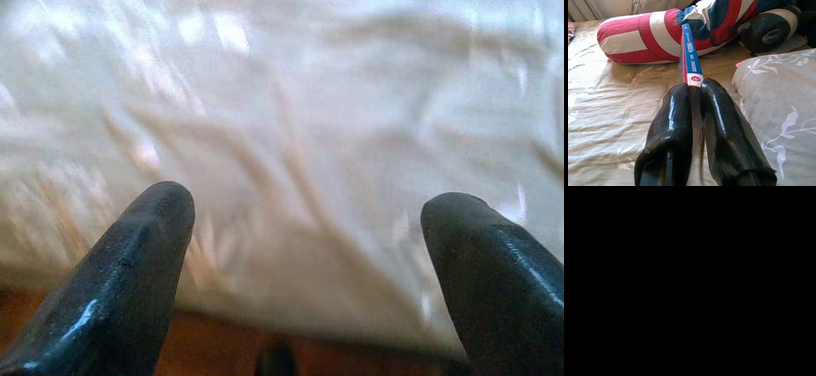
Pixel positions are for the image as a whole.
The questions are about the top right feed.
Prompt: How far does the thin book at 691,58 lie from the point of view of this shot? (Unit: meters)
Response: about 0.125 meters

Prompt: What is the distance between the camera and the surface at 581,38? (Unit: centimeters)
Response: about 103.3 centimeters

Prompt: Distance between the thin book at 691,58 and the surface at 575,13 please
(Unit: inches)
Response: about 62.0 inches

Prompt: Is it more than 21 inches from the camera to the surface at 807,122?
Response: no

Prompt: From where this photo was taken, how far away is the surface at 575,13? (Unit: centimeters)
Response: about 124.6 centimeters

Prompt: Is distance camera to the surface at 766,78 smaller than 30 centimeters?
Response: no

